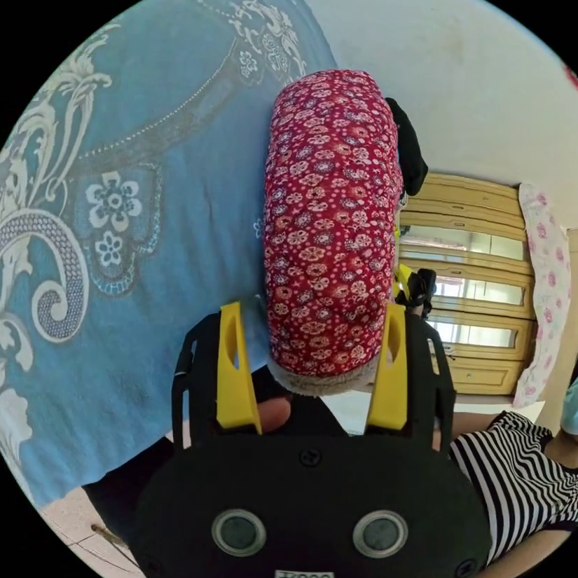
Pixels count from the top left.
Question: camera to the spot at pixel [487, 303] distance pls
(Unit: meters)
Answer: about 1.029 m

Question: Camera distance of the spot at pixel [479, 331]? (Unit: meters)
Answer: about 1.075 m

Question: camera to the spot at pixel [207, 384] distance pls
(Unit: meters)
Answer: about 0.074 m

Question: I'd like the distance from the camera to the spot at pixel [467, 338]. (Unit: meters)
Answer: about 1.132 m

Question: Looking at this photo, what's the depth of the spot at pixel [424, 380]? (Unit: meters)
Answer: about 0.063 m

